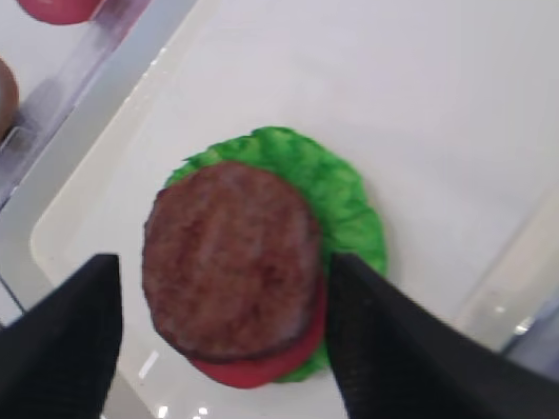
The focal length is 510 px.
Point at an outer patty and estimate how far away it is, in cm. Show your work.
Pixel: (214, 292)
Endpoints: (232, 162), (232, 360)
Size in the image = 360 − 162 = 198 px
Physical size ≈ 8.8 cm
Depth = focal length × physical size ÷ size in the image = 510 × 8.8 ÷ 198 = 22.7 cm
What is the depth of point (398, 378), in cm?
7.9
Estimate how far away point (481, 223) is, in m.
0.229
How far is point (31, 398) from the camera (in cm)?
6.8
